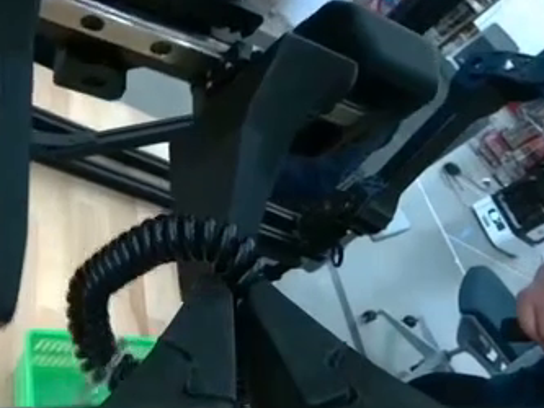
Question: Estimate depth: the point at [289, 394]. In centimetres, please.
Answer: Along the camera's viewing axis, the point at [289, 394] is 7.0cm out.

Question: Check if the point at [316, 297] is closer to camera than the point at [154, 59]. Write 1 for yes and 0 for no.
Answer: 0

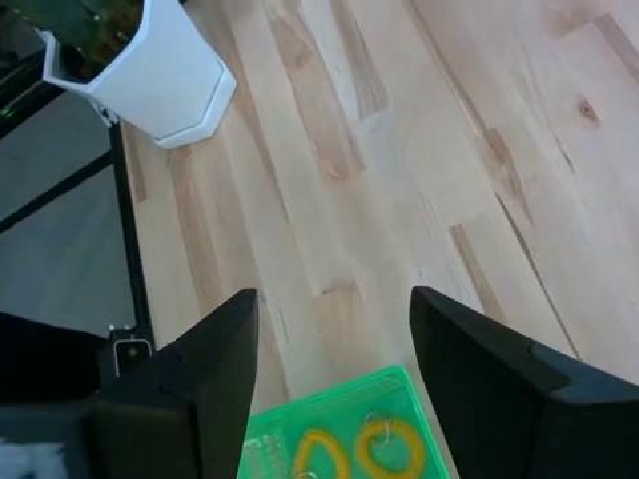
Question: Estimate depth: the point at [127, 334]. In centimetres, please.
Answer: Along the camera's viewing axis, the point at [127, 334] is 42.9cm out.

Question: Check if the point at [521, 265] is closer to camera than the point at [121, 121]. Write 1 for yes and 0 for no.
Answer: 1

